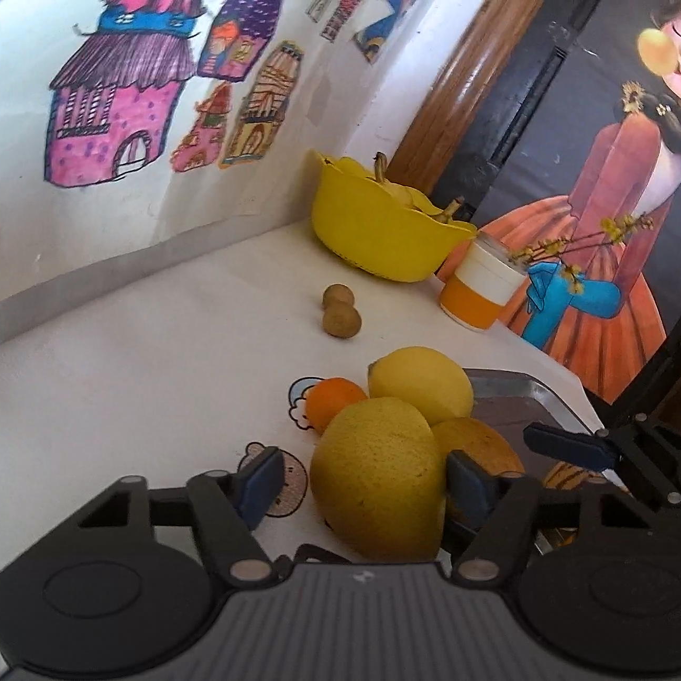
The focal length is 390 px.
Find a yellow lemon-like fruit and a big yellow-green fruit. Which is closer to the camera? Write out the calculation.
Yellow lemon-like fruit: at (418, 382), depth ≈ 20.1 cm
Big yellow-green fruit: at (377, 471), depth ≈ 12.8 cm
Comparison: 12.8 < 20.1
Closer: big yellow-green fruit
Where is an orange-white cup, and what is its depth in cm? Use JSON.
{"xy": [482, 293], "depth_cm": 43.4}
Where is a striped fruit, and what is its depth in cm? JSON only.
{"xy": [566, 476], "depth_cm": 20.7}
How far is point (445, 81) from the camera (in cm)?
43.8
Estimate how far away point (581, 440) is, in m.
0.173
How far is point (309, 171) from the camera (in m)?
0.411
